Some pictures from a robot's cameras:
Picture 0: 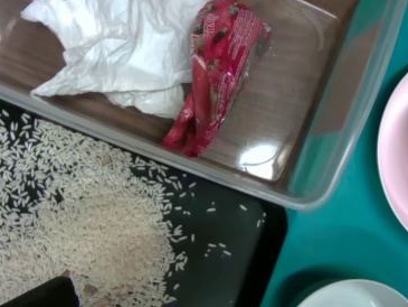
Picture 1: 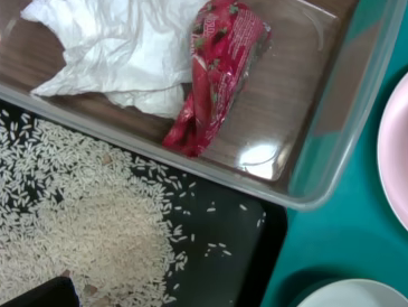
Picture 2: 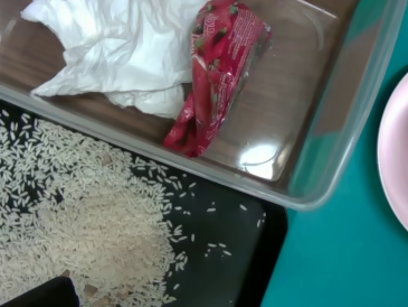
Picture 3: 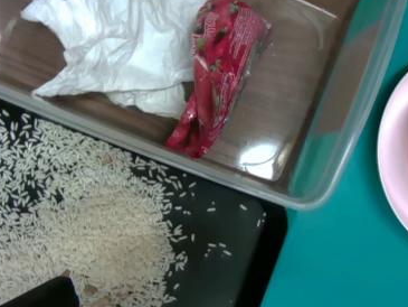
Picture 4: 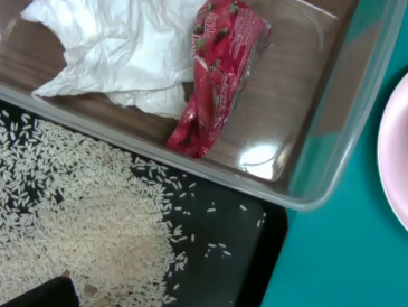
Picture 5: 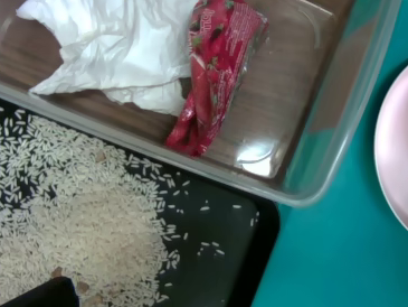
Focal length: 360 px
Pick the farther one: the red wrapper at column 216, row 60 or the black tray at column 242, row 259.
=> the black tray
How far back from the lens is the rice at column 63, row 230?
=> about 11.8 in
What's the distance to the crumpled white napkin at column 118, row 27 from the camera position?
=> about 10.8 in
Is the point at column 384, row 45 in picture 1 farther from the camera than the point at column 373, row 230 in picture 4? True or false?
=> false
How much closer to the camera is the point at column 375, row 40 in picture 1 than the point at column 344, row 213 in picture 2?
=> 3.0 in
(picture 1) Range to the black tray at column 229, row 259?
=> about 11.7 in
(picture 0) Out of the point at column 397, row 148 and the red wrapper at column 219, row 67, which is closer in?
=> the red wrapper at column 219, row 67
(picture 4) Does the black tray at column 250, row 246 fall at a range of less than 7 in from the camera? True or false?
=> false
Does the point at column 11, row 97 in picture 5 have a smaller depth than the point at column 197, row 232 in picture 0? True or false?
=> true
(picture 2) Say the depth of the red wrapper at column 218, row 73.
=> about 9.9 in
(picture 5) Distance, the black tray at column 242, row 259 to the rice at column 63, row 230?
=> about 5.7 in
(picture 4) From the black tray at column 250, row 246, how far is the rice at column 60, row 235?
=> about 5.9 in
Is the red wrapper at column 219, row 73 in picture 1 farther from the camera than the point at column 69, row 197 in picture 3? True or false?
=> false
